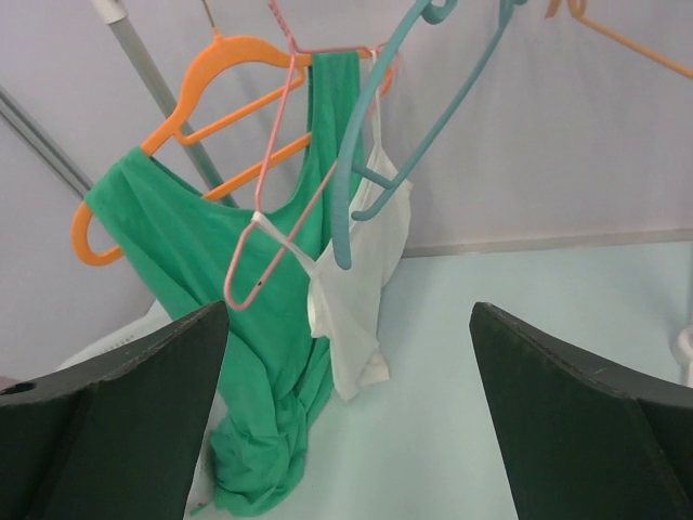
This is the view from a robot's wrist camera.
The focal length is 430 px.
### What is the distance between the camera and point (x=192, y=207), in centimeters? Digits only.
42.2

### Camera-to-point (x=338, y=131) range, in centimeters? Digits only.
49.2

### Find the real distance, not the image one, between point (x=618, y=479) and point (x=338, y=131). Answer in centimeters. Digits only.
46.8

